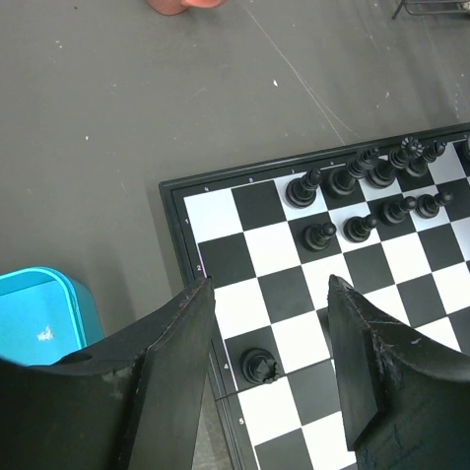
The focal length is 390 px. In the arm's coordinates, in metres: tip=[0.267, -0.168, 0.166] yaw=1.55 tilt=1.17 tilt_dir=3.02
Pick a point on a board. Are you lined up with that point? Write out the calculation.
Board: pixel (437, 273)
Where the gripper would land if lowered straight down: (227, 316)
Error right in the image: about 0.172 m
Error up in the image: about 0.038 m
Image right, in the arm's axes = (cos(yaw), sin(yaw)) = (cos(1.55), sin(1.55)) = (0.021, 1.000)
Image up, in the arm's axes = (-sin(yaw), cos(yaw)) = (-1.000, 0.021)
Move = error right * image right + error up * image up = 0.172 * (0.021, 1.000) + 0.038 * (-1.000, 0.021) = (-0.034, 0.173) m
Goal = tip + move = (0.267, -0.168) + (-0.034, 0.173) = (0.233, 0.005) m
Distance to move = sqrt((-0.034)^2 + 0.173^2) = 0.176 m
Lined up (within 0.02 m)? 0.176 >= 0.02, so no
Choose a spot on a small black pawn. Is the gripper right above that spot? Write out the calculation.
Small black pawn: pixel (317, 235)
Where the gripper would land if lowered straight down: (227, 316)
Error right in the image: about 0.063 m
Error up in the image: about 0.058 m
Image right, in the arm's axes = (cos(yaw), sin(yaw)) = (cos(1.55), sin(1.55)) = (0.021, 1.000)
Image up, in the arm's axes = (-sin(yaw), cos(yaw)) = (-1.000, 0.021)
Move = error right * image right + error up * image up = 0.063 * (0.021, 1.000) + 0.058 * (-1.000, 0.021) = (-0.057, 0.064) m
Goal = tip + move = (0.267, -0.168) + (-0.057, 0.064) = (0.210, -0.104) m
Distance to move = sqrt((-0.057)^2 + 0.064^2) = 0.086 m
Lined up (within 0.02 m)? 0.086 >= 0.02, so no
